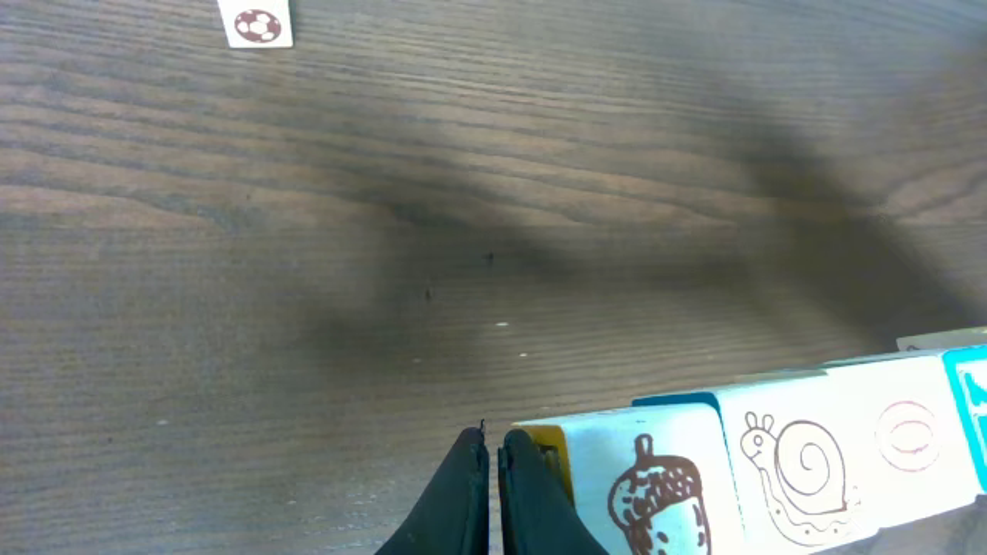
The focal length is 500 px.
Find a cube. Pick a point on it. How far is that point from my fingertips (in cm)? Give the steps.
Where the fingertips would meet: pixel (493, 456), depth ≈ 9.5 cm
Cube: pixel (258, 23), depth ≈ 24.8 cm
Forward = object depth − fingertip depth = 24.8 − 9.5 = 15.3 cm
Right of the fingertips ≈ -11.9 cm
Down from the fingertips ≈ -16.1 cm
Distance = √(forward² + right² + down²) = √(15.3² + (-11.9)² + (-16.1)²) = 25.2 cm
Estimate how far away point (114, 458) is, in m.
0.185
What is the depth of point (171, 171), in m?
0.227
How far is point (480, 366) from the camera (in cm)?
23.5
